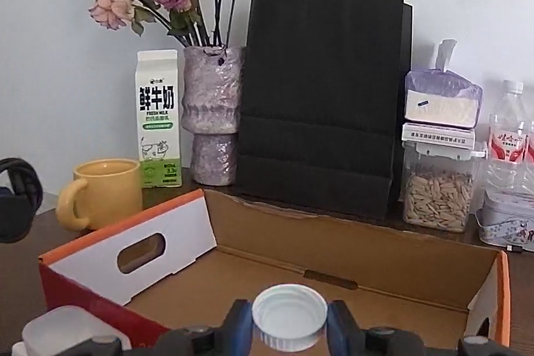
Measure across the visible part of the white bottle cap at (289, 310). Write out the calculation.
True size ≈ 2.2 cm
Opposite edges: (289, 283), (289, 352)
Size in pixels = 352 - 283 = 69 px
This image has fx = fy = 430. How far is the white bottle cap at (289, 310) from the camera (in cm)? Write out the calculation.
Depth = focal length × true size / size in pixels = 430 × 2.2 / 69 = 13.7 cm
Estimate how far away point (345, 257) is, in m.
0.43
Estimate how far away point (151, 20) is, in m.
0.66
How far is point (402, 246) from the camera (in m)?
0.40
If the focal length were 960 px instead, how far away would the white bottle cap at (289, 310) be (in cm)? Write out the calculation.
Depth = focal length × true size / size in pixels = 960 × 2.2 / 69 = 30.6 cm
